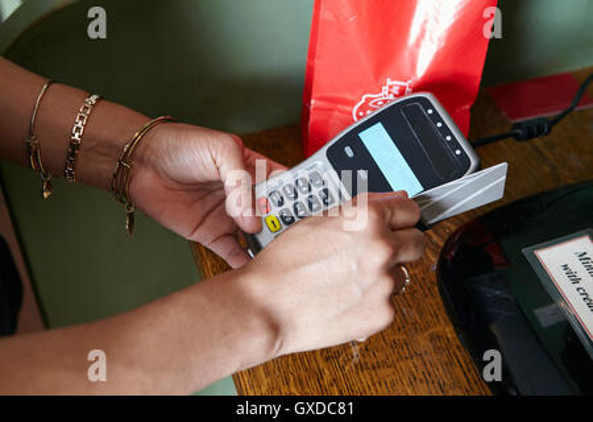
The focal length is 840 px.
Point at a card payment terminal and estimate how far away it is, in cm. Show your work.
Pixel: (369, 164)
Edge pixels: (248, 235), (456, 127)
Span in pixels = sqrt((456 - 248)^2 + (235 - 127)^2) = 234 px
Physical span ≈ 15.0 cm
Depth = focal length * physical span / span in pixels = 840 * 15.0 / 234 = 53.8 cm
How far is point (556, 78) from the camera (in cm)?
66.8
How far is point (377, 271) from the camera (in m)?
0.449
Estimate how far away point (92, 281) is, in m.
0.677
